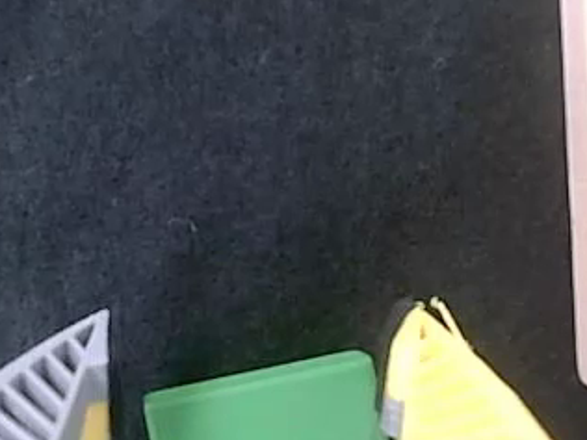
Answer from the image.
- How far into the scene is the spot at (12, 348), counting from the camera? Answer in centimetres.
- 13.1 centimetres
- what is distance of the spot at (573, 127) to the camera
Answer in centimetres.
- 13.7 centimetres
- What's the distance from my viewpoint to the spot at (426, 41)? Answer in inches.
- 5.3 inches
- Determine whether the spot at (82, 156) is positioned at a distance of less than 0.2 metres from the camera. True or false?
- true
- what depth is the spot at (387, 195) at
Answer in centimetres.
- 13.6 centimetres
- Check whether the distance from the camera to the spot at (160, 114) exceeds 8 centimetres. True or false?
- true
